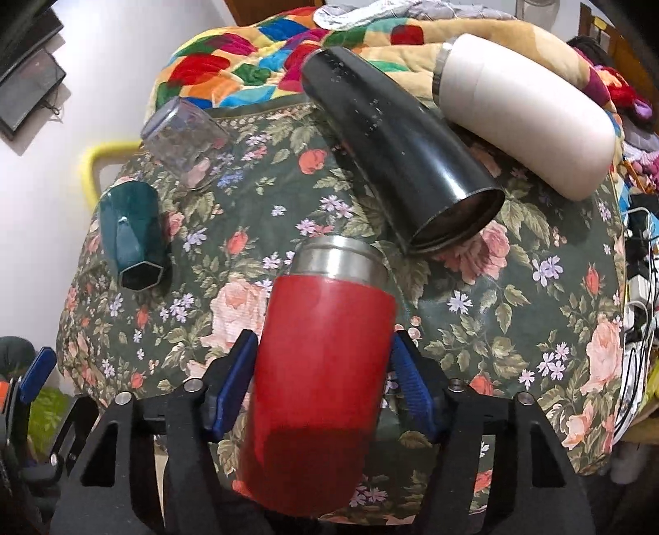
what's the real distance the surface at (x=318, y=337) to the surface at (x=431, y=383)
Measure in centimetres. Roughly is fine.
As the crow flies, the surface at (x=318, y=337) to the surface at (x=431, y=383) is 4 cm.
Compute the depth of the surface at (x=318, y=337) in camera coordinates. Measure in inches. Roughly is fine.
In camera coordinates, the surface at (x=318, y=337) has a depth of 4 in.
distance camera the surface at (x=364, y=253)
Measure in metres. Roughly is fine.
From the lens, the surface at (x=364, y=253) is about 0.11 m away.
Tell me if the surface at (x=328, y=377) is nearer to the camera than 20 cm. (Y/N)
Y
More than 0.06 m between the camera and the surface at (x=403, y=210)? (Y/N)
Y
